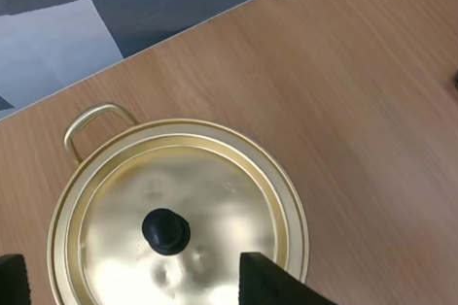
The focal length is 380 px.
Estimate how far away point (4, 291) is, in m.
0.10
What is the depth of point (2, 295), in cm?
9.9
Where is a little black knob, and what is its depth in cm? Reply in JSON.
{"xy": [165, 229], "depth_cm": 22.3}
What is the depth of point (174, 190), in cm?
25.9
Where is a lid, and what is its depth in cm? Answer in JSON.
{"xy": [177, 280], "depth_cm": 23.3}
